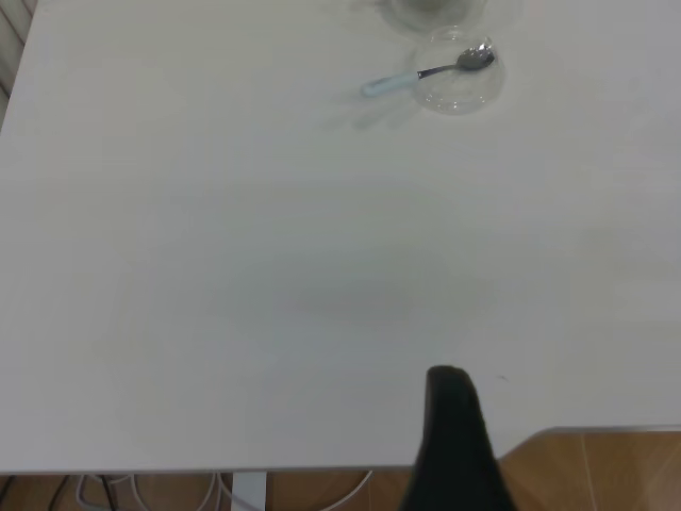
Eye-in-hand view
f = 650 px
Input: Would you say the point at column 142, row 253 lies more than 70 cm from where the camera is? Answer yes or no.
Output: no
Input: Of the point at column 212, row 355 and the point at column 54, row 128, which lies nearer to the camera? Tell me briefly.
Output: Looks like the point at column 212, row 355.
Input: Could you estimate how much farther the point at column 451, row 85 is from the camera than the point at column 470, row 357? Report lengths in centimeters. Tell me briefly.
Output: Roughly 10.8 cm farther from the camera.
